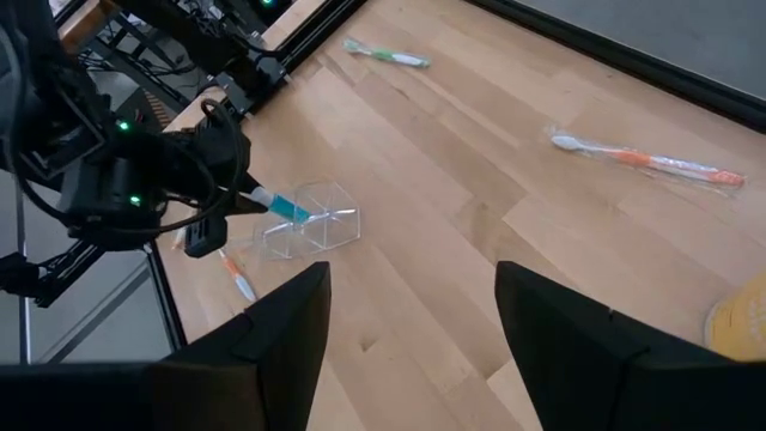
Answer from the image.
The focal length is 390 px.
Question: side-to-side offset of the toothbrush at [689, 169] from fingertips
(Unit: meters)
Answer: 0.316 right

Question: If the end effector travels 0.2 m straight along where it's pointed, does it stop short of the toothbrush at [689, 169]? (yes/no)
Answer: Yes

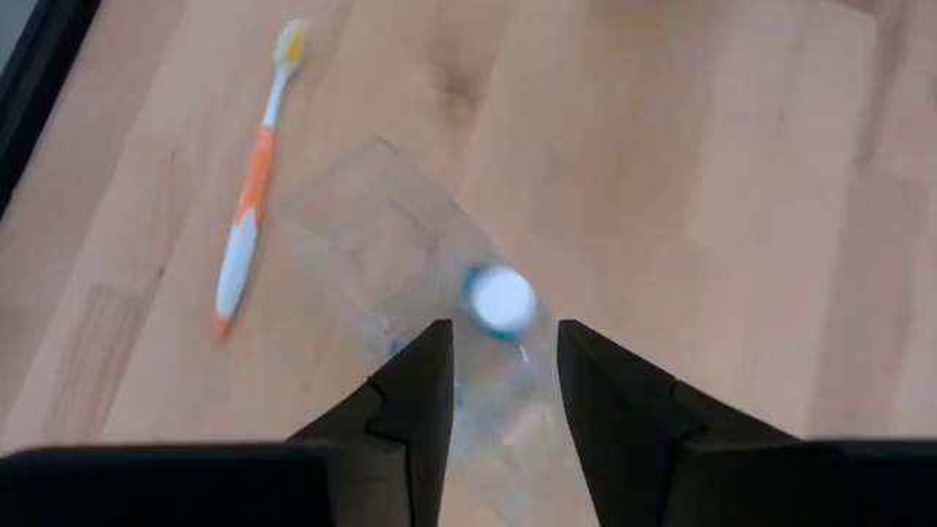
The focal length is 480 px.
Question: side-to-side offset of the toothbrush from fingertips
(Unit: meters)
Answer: 0.116 left

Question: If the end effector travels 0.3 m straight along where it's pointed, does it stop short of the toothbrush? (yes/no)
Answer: No

